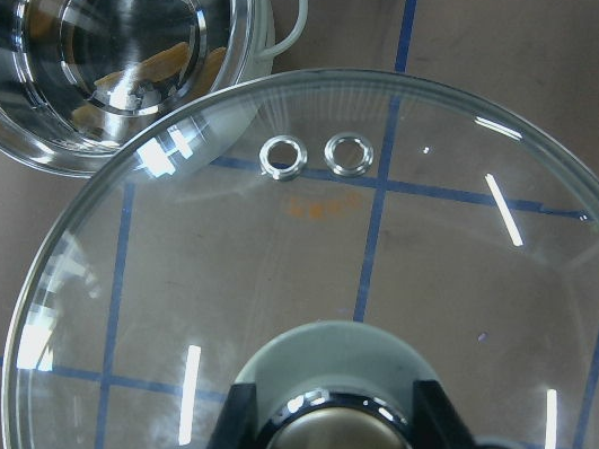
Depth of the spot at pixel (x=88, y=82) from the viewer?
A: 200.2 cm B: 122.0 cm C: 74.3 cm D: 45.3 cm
D

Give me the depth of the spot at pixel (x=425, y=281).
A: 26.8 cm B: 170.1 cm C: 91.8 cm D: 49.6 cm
D

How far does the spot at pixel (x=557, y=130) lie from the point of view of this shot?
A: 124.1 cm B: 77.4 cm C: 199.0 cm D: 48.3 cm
D

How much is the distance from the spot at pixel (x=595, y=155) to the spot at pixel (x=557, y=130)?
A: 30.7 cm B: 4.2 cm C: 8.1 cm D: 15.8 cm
B

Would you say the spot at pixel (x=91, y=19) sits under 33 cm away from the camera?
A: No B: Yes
A

